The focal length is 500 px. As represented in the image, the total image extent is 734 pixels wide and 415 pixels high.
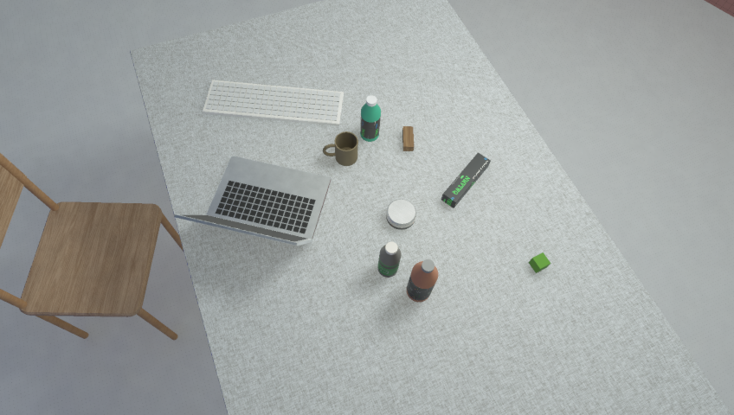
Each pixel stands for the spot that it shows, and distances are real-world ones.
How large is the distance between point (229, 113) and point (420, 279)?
32.31 inches

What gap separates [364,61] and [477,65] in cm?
38.6

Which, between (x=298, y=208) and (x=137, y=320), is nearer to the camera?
(x=298, y=208)

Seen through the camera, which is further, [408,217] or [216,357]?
[408,217]

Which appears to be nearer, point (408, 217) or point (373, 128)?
point (408, 217)

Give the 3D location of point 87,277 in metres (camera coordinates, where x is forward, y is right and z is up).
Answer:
(1.787, -0.998, -0.249)

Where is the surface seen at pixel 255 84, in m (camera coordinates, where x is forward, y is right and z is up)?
(1.631, -0.363, 0.402)

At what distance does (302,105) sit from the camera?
1.593m

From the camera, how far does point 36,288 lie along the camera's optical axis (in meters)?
1.763

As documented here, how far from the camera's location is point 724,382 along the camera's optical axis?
6.999 ft

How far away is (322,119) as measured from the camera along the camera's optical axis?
5.162 feet

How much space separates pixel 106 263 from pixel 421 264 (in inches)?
48.71

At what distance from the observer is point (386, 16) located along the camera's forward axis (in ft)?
5.938

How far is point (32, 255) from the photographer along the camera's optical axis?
90.61 inches

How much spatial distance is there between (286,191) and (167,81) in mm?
591

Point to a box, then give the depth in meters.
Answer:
(465,180), 1.460 meters

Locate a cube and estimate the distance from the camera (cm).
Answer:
(539,262), 135.0 cm

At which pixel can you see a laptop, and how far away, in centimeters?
(267, 201), 143.5 centimeters

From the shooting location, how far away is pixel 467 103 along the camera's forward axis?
5.376 feet

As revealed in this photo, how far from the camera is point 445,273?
1.365 metres

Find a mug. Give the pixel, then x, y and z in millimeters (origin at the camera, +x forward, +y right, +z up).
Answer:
(344, 143), at (1523, -67, 194)
